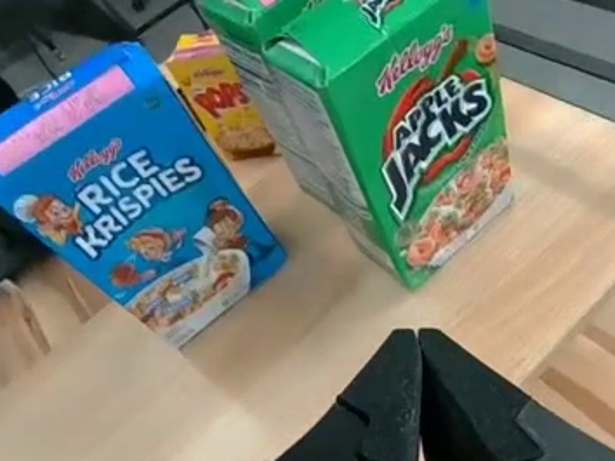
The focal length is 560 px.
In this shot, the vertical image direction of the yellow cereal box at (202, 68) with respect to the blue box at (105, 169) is up.
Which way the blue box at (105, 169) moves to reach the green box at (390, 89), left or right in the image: right.
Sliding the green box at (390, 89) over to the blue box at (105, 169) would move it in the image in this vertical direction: down.
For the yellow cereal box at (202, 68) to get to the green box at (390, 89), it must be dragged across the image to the right.
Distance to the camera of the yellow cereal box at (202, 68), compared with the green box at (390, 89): farther.
